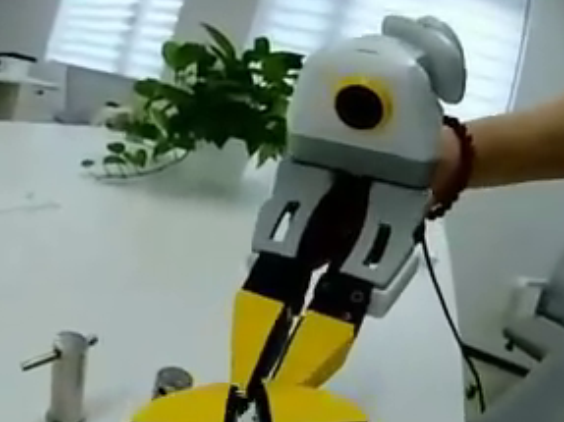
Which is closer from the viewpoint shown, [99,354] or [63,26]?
[99,354]

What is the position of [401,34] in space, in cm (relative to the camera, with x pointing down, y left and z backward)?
(-8.8, -6.2, -19.2)

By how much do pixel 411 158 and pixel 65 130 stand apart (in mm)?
1179

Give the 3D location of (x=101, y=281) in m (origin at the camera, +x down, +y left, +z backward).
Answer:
(0.072, 0.179, -0.385)

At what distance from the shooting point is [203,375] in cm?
30.4

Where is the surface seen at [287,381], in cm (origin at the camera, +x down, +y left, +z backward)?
(6.3, -0.3, -14.6)

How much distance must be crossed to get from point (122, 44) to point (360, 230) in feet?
12.241

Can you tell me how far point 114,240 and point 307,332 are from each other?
1.308 ft

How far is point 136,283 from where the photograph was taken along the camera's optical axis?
409mm

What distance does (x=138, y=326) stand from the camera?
1.102 ft

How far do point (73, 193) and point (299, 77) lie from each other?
0.542m

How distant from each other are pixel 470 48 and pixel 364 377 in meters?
2.432

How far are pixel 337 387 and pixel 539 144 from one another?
0.267 meters

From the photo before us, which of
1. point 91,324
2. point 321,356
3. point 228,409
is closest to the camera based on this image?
point 228,409

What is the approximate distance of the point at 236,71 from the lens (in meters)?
0.881

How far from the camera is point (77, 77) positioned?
1.569 m

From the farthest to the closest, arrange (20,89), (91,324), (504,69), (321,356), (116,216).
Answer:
(20,89)
(504,69)
(116,216)
(91,324)
(321,356)

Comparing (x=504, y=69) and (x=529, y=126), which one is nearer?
(x=529, y=126)

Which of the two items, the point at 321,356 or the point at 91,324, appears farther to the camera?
the point at 91,324

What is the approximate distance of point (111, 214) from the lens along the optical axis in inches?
22.54

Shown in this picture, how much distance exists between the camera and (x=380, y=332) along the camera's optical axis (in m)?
0.480

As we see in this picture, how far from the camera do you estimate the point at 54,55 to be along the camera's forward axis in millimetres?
3713

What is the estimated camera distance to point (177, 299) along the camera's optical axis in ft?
1.338
